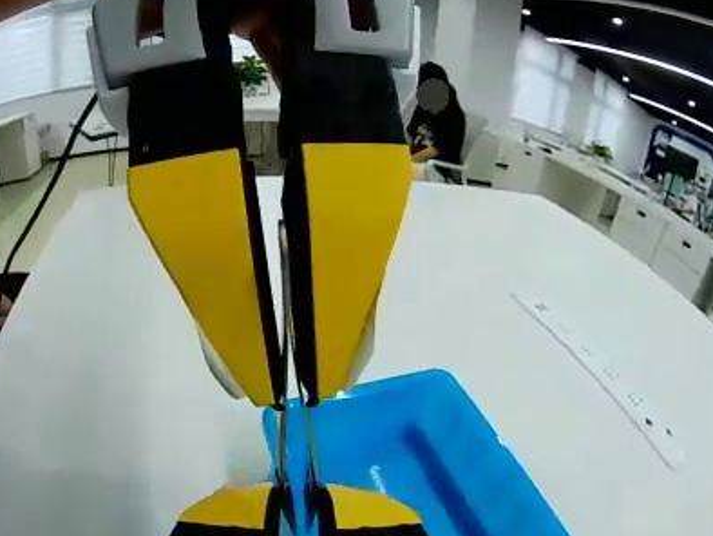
Q1. What depth would a depth sensor at the camera report for the spot at 55,51?
A1. About 2.741 metres.

Q2. I'm checking: the spot at 154,392 further than 0.5 metres from the camera? Yes or no?
A2. no

Q3. How far back from the lens is the spot at 442,392?
A3. Approximately 0.228 metres.

Q4. Which one's further back, the spot at 109,118 or the spot at 543,529?
A4. I think the spot at 543,529.

Q5. What distance is the spot at 0,382 from the camera at?
A5. Roughly 0.194 metres from the viewpoint.

Q6. What's the distance from my viewpoint to the spot at 11,516?
A6. It's 0.115 metres away.

Q7. Any idea how far the spot at 442,392 is from the spot at 11,516?
A7. Roughly 0.281 metres in a straight line.

